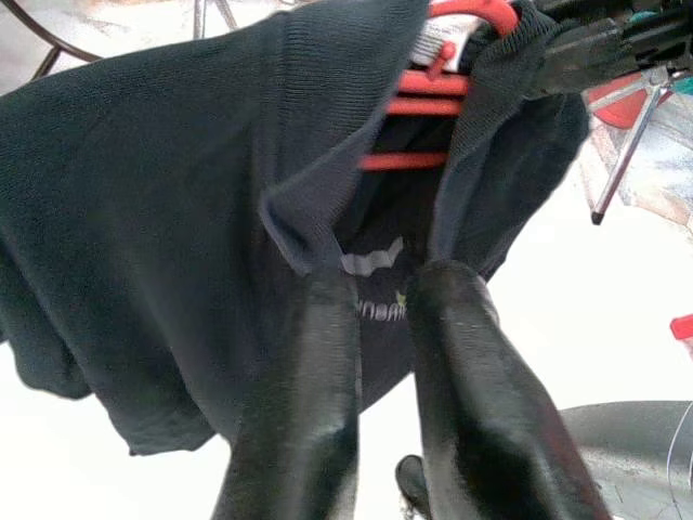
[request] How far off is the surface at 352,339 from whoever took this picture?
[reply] Roughly 2.7 in.
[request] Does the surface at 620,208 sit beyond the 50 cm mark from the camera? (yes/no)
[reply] Yes.
